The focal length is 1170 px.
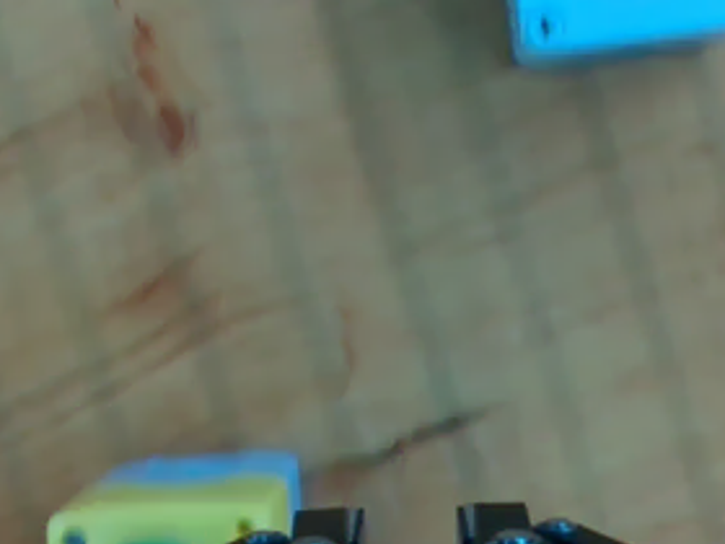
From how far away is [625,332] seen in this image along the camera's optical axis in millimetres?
423

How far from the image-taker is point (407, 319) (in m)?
0.43

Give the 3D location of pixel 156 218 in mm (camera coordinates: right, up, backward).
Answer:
(-75, 20, -432)

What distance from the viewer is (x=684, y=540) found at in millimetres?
429

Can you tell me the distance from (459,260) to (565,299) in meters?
0.04

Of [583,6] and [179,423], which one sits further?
[179,423]

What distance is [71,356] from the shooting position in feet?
1.44

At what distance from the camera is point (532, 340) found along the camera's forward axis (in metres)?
0.43

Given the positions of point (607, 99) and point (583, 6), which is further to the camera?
point (607, 99)

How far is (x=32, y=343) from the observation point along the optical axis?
439 millimetres

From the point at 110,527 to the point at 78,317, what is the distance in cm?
9.3

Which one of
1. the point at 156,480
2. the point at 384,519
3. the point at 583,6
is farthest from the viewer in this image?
the point at 384,519

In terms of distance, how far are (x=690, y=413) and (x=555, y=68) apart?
135 mm

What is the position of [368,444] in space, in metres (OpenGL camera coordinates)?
(0.003, -0.063, -0.434)

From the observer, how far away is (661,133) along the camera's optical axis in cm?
41.5

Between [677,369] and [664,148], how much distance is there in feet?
0.26

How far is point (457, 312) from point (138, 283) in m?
0.12

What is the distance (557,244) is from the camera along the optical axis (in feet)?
1.38

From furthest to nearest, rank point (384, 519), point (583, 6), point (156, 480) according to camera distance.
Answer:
point (384, 519)
point (156, 480)
point (583, 6)

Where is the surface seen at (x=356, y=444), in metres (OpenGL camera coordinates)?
(-0.002, -0.063, -0.434)

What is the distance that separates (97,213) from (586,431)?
0.20 meters

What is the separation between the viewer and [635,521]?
1.410 ft

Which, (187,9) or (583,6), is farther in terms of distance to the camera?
(187,9)
